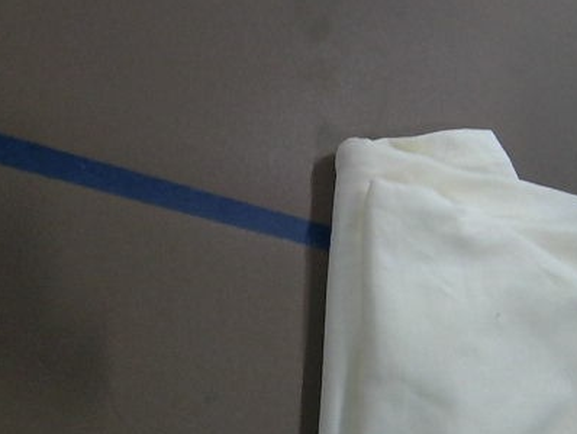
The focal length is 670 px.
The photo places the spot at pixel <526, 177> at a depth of 0.334 m.
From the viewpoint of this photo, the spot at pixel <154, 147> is 0.249 m away.
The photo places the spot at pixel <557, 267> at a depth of 0.307 m.
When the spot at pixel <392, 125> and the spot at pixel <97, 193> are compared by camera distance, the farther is the spot at pixel <392, 125>.
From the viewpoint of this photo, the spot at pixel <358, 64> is 0.303 m away.
